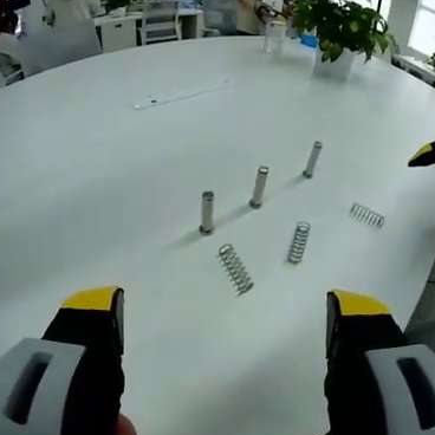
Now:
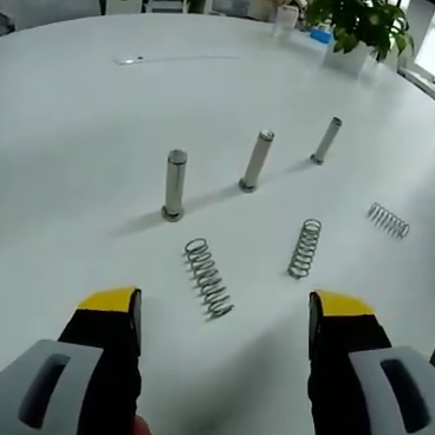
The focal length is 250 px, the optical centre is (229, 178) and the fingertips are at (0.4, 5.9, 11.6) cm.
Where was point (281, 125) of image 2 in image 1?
[279, 148]
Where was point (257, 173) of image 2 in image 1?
[261, 194]
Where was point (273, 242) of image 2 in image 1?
[276, 241]
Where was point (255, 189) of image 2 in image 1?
[262, 206]
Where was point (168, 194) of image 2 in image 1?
[203, 218]
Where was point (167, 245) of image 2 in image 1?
[205, 253]
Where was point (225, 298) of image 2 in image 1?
[248, 279]
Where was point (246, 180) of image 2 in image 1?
[254, 200]
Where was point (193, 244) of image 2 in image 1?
[223, 248]
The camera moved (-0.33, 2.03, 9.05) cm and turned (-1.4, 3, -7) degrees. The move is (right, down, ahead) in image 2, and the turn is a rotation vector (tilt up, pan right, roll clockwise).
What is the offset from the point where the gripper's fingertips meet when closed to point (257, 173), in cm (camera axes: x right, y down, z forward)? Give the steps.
Same point in image 1: (261, 194)
Lens distortion: small
With the camera's turn undone = (261, 194) rotated by (1.4, -3, 7) degrees = (246, 191)
Shift in y = 191 - 173 = 18 px
Pixels from centre = 191 - 178 = 13 px
Depth = (focal length × move down - pixels from centre × move ahead) / shift = (250 × 2.03 - 13 × 9.05) / 18 = (507.5 - 117.65) / 18 = 389.85 / 18 = 21.7 cm
Right of the camera = (x - centre x) × depth / focal length = (257 - 229) × 21.7 / 250 = 2.4 cm
Down from the camera = (y - centre y) × depth / focal length = (173 - 178) × 21.7 / 250 = -0.4 cm
From the fingertips = (right, down, depth) - fingertips = (2.4, -0.4, 21.7) - (0.4, 5.9, 11.6) = (2.0, -6.3, 10.1) cm
Between the fingers? no
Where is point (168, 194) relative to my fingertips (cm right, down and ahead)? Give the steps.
Same point in image 1: (203, 218)
Lens distortion: too large to triangulate
Depth by eye ≈ 16.6 cm
Right of the camera ≈ -4.2 cm
Down from the camera ≈ 1.1 cm
From the fingertips = (right, down, depth) - fingertips = (-4.2, 1.1, 16.6) - (0.4, 5.9, 11.6) = (-4.6, -4.8, 5.0) cm
Between the fingers? no
